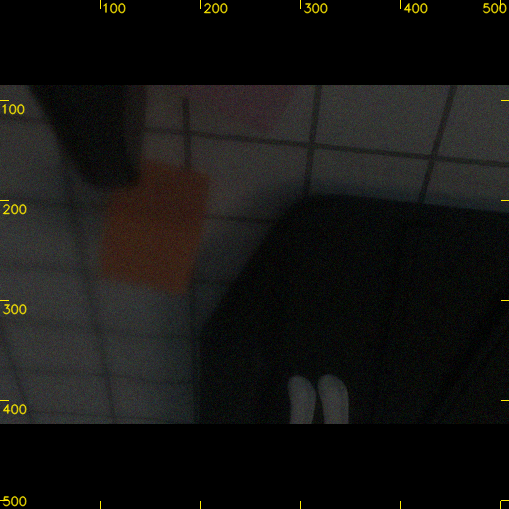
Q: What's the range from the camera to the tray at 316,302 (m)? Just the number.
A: 0.349
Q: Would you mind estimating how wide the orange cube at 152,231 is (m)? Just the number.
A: 0.036
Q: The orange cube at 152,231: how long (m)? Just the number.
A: 0.051
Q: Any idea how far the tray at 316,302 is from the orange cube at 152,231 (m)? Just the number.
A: 0.103
